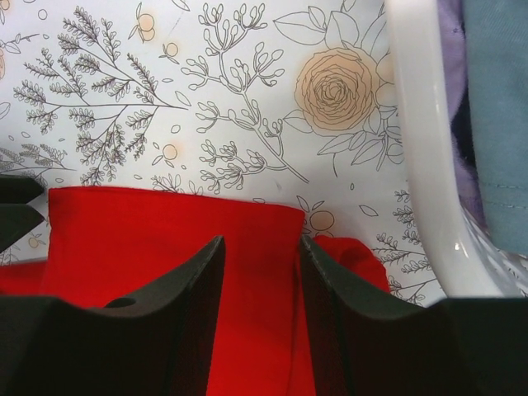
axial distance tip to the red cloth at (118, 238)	1.1 inches
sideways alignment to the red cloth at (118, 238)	Left 3.5 inches
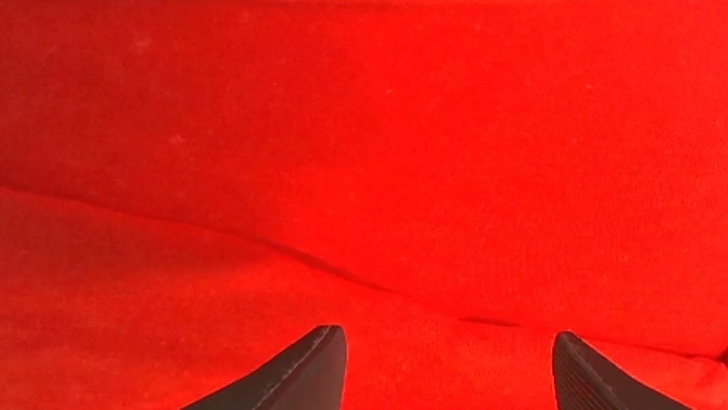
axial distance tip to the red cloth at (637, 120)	3.4 inches
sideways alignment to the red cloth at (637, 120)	Right 2.5 inches
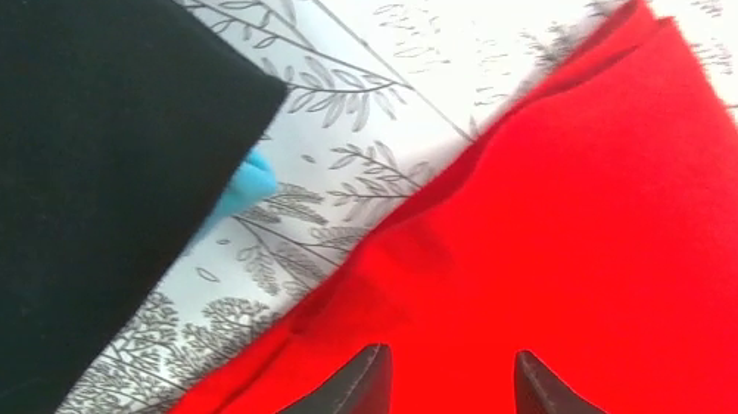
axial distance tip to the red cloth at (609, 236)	2.0 inches
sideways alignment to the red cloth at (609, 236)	Right 2.0 inches
